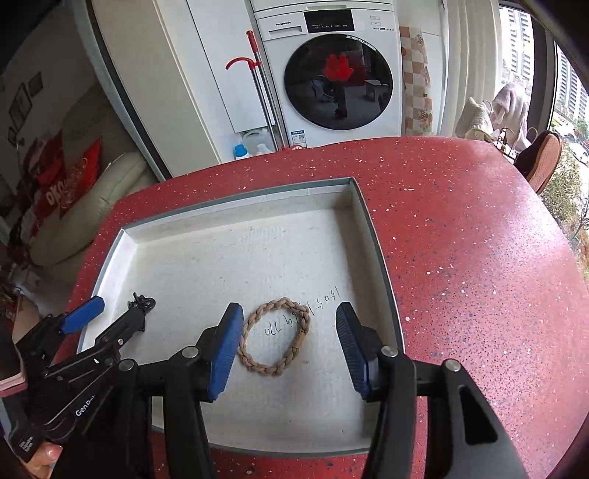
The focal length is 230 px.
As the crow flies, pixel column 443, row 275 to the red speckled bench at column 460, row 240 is 4.9 centimeters.
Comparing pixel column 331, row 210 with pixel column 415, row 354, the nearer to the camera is pixel column 415, row 354.
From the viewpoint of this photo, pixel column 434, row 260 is 16.9 centimeters away.
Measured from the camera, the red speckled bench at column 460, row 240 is 17.2 centimeters away.
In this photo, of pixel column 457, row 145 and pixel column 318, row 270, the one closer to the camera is pixel column 318, row 270.
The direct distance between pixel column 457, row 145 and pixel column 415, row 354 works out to 32.9 centimeters.
